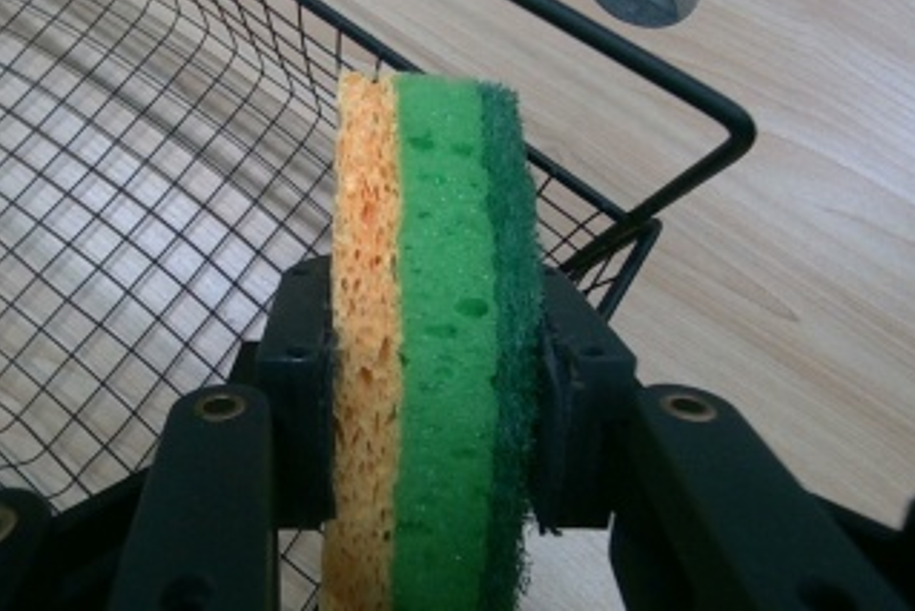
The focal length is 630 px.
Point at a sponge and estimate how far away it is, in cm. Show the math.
Pixel: (437, 256)
Edges: (339, 340), (534, 346)
Apparent size = √((534 − 339)² + (346 − 340)²) = 195 px
Physical size ≈ 2.5 cm
Distance = focal length × physical size / apparent size = 630 × 2.5 / 195 = 8.1 cm
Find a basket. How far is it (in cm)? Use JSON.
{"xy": [30, 245], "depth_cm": 20.5}
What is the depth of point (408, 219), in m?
0.08
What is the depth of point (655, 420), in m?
0.07
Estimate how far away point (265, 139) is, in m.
0.22
